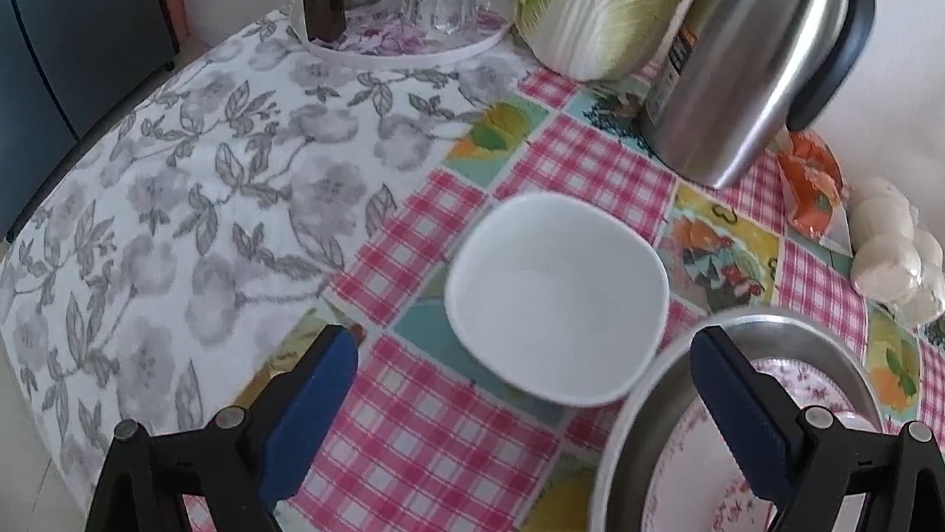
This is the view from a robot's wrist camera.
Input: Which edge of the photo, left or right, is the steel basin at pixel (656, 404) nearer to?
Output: right
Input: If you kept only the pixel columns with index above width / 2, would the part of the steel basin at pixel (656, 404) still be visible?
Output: yes
